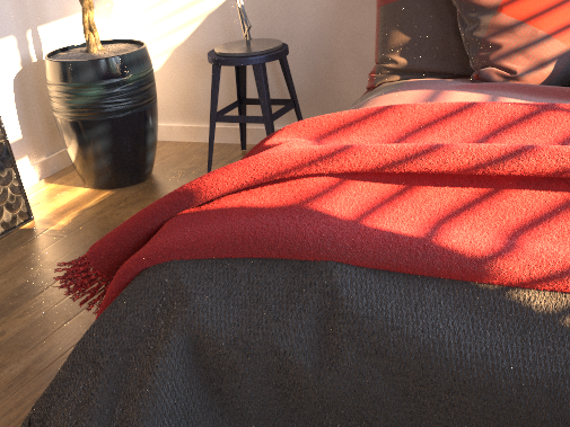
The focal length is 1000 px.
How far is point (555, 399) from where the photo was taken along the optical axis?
1819 millimetres

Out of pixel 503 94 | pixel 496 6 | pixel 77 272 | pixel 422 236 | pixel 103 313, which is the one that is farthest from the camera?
pixel 496 6

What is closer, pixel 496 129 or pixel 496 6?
pixel 496 129

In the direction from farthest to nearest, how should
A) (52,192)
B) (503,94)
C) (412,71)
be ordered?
(52,192), (412,71), (503,94)

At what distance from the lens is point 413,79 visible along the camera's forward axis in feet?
11.1

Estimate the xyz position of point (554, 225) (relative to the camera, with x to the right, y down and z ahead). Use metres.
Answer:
(0.54, 0.03, 2.02)

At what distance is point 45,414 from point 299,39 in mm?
2489

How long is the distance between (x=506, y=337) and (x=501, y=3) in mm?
1541

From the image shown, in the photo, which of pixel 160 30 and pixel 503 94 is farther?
pixel 160 30

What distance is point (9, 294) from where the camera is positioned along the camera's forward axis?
3262 mm

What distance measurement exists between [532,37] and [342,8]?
4.35ft

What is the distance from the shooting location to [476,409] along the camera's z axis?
1899 mm

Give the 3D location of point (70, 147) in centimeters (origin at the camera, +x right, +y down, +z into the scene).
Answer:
(-88, -27, 416)

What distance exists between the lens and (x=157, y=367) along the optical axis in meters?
2.14

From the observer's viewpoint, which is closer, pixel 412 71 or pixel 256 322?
pixel 256 322

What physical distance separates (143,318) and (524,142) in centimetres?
95

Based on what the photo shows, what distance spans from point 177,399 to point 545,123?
106cm

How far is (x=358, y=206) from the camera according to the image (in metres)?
2.18

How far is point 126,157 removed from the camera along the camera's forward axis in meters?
4.14

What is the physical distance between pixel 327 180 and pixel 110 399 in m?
0.69

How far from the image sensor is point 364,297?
6.59ft

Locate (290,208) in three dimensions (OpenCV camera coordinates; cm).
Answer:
(1, -1, 222)

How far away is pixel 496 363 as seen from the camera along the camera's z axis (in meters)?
1.87
